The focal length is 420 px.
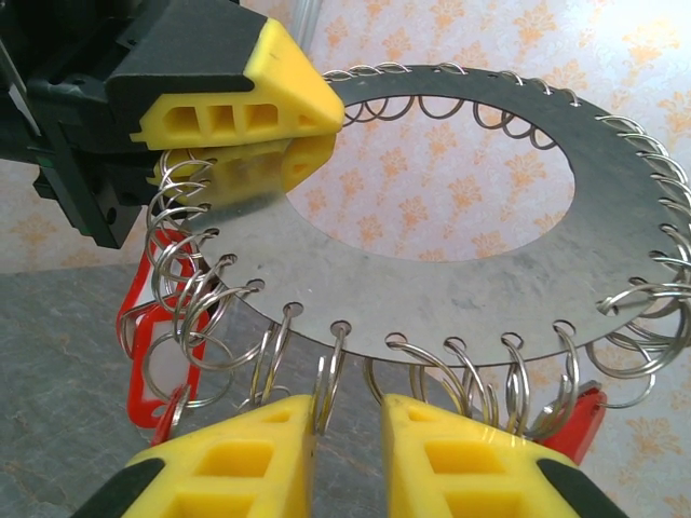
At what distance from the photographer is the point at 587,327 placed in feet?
0.311

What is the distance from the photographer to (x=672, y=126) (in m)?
0.491

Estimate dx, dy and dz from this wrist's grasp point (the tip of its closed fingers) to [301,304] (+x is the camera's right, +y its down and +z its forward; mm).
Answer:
(-12, -24, 7)

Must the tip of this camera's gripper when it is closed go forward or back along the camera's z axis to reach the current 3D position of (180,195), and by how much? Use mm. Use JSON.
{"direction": "forward", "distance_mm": 29}

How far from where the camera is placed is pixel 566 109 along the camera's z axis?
0.168m

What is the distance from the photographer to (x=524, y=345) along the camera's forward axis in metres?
0.092

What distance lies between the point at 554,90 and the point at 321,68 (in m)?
0.710

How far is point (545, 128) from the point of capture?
16.2 centimetres

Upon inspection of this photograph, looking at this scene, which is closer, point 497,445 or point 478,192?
point 497,445

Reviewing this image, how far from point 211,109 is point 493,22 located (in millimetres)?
624

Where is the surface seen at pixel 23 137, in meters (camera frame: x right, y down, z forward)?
(-0.097, -0.035, 0.124)

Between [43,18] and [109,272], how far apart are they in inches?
24.64

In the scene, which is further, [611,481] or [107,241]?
[611,481]

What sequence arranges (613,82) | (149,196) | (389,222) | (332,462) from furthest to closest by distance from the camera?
(389,222), (613,82), (332,462), (149,196)

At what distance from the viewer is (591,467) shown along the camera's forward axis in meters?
0.560

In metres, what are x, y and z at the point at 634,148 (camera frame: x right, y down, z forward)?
(0.097, -0.037, 0.143)

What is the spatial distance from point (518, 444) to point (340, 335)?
0.135 feet

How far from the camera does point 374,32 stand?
0.736 metres

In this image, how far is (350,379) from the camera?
23.64 inches

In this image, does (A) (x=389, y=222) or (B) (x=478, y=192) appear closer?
(B) (x=478, y=192)

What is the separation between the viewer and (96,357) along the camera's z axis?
48.4cm

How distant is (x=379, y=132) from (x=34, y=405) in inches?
24.12

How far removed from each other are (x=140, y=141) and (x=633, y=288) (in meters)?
0.138

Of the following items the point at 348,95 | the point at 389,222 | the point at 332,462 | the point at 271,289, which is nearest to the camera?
the point at 271,289

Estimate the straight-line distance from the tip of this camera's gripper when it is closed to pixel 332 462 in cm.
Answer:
40.4

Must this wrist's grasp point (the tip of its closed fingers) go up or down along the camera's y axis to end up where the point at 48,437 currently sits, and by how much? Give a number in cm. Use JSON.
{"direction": "down", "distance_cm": 12.9}

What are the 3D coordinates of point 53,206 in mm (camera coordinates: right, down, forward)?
(-458, -76, 646)
